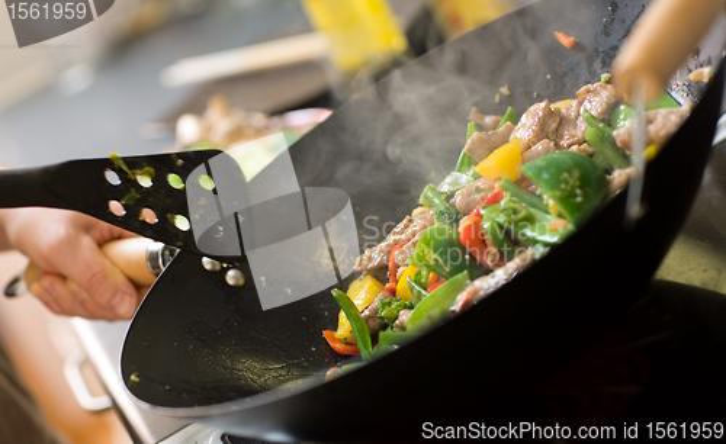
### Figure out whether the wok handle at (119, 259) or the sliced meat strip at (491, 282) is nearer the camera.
The sliced meat strip is nearer.

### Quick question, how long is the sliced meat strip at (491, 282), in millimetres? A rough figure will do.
It's about 50 mm long.

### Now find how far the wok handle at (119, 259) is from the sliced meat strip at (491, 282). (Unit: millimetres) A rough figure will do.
About 283 mm.

